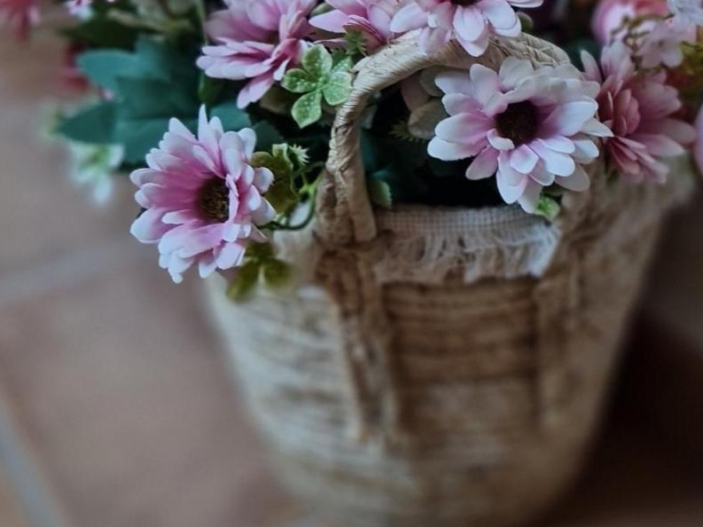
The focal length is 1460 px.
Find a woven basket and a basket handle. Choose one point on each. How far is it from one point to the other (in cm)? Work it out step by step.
Woven basket: at (440, 341), depth ≈ 89.0 cm
Basket handle: at (348, 118), depth ≈ 71.3 cm
Offset in the image plane ≈ 14.3 cm
Depth offset = 89.0 - 71.3 = 17.7 cm
Total distance = √(offset in the image plane² + depth offset²) = √(14.3² + 17.7²) = 22.8 cm
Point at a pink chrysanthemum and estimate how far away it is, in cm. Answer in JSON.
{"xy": [520, 126], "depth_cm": 69.7}
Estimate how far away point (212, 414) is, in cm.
114.2
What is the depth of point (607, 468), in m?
1.118
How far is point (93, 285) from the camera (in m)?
1.265
